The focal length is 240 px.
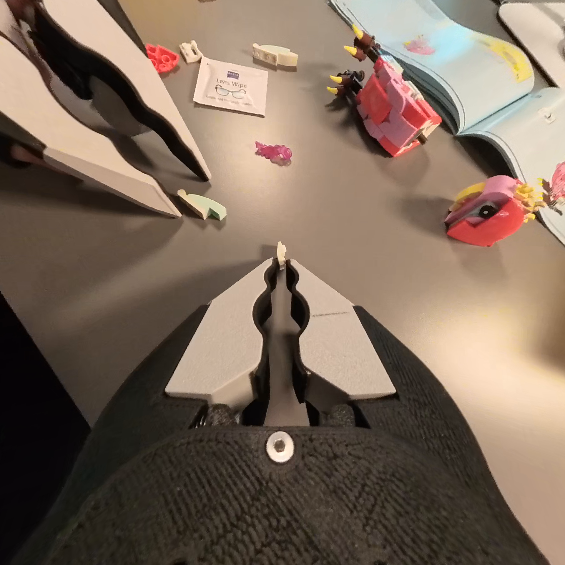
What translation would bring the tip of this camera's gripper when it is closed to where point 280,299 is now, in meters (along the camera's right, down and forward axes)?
(-0.001, 0.024, -0.003)

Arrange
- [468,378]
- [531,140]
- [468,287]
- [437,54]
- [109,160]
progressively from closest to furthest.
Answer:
[109,160], [468,378], [468,287], [531,140], [437,54]

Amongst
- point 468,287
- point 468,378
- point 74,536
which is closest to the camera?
point 74,536

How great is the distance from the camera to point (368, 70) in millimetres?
227

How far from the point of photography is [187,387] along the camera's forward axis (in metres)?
0.066

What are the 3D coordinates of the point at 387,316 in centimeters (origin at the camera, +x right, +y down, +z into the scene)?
(6.9, 2.3, 15.7)

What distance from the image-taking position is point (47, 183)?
14.9 cm

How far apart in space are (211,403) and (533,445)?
20.4 cm

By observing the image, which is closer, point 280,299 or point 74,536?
point 74,536

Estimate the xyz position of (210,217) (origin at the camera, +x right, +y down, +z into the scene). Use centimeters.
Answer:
(-4.8, -4.4, 15.9)

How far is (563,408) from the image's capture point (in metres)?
0.156

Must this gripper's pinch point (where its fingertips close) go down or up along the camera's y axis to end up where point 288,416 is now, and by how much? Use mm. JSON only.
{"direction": "down", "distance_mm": 88}

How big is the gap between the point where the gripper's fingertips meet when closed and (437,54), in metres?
0.266

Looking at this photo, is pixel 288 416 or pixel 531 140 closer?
pixel 288 416

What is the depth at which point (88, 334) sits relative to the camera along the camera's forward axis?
0.128m

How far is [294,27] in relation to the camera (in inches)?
8.98

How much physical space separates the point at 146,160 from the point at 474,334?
0.837ft

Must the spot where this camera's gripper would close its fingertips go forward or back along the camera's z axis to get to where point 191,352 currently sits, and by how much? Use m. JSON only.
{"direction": "back", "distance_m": 0.077}

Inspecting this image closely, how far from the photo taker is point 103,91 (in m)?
0.137

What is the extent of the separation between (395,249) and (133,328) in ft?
0.581

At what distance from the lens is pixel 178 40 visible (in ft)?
0.658

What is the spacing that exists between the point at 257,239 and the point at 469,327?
0.518 feet

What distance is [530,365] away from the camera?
162 mm

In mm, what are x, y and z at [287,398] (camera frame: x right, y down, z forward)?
(3, 65, 134)

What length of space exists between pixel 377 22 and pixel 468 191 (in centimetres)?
22.4

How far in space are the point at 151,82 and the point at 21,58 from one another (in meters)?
0.051

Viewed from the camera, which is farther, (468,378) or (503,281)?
(503,281)
